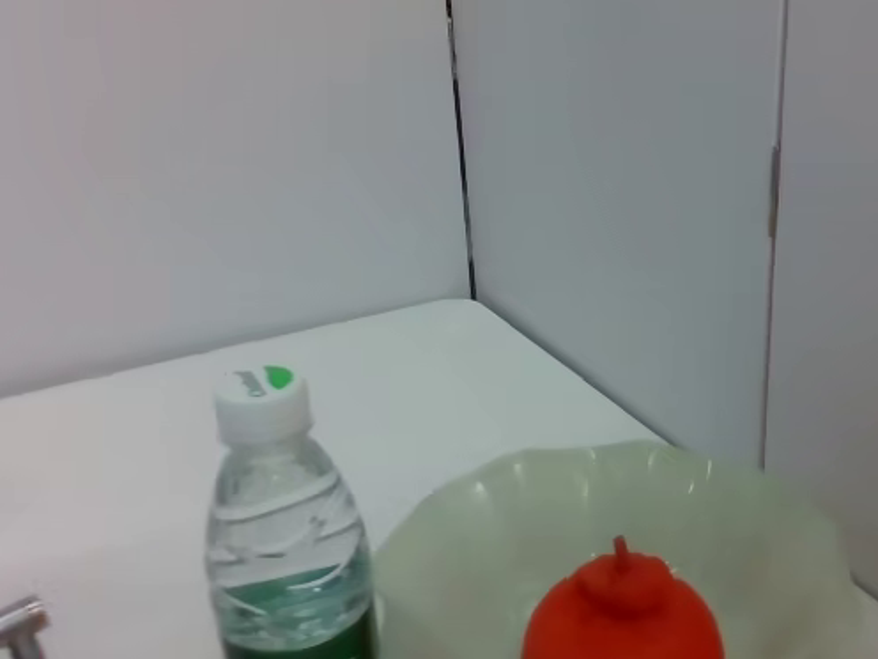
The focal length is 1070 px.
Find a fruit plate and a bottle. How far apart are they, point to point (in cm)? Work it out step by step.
Fruit plate: pixel (462, 573), depth ≈ 52.7 cm
Bottle: pixel (289, 550), depth ≈ 38.9 cm
Offset across the image ≈ 6.0 cm
Depth offset = 52.7 − 38.9 = 13.8 cm
Total distance = √(offset across the image² + depth offset²) = √(6.0² + 13.8²) = 15.0 cm
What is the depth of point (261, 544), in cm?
38.7
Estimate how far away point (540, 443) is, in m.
0.692
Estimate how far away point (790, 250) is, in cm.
53.8
